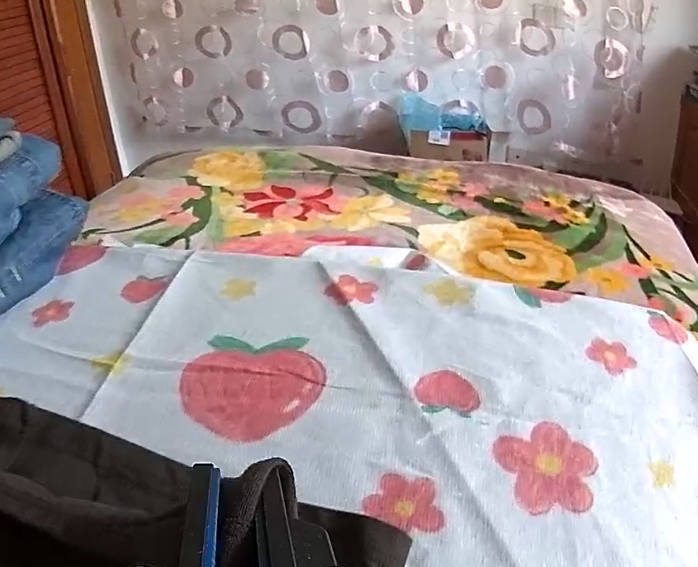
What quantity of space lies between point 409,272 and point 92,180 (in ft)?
4.183

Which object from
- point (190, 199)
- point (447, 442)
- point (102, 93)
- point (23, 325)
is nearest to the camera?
point (447, 442)

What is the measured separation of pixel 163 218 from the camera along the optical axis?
105.2 centimetres

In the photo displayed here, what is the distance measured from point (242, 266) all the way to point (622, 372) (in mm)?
266

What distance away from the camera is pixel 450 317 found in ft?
1.036

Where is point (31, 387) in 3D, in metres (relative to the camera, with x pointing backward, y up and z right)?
(-0.257, -0.059, -0.186)

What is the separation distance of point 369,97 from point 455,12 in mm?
494

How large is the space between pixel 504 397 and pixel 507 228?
0.836 m

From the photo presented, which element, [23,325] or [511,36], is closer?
[23,325]

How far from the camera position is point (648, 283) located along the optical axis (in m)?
0.879

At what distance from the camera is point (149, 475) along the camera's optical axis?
0.639 ft

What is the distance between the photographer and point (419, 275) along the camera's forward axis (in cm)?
35.6

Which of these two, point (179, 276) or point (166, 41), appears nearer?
point (179, 276)

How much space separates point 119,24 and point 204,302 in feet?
6.888

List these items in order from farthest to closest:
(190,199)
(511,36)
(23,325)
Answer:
(511,36) → (190,199) → (23,325)

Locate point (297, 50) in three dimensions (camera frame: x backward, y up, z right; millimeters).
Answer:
(-1871, 915, -158)

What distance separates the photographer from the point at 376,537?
0.170 m

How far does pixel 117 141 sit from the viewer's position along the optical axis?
2172mm

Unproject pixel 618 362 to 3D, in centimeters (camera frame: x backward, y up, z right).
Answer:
(-27.9, -4.1, 16.5)

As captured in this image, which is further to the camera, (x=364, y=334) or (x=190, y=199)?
(x=190, y=199)

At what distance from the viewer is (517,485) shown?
0.692 ft

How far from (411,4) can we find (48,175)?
5.704 ft

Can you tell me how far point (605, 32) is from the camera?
1.583 meters
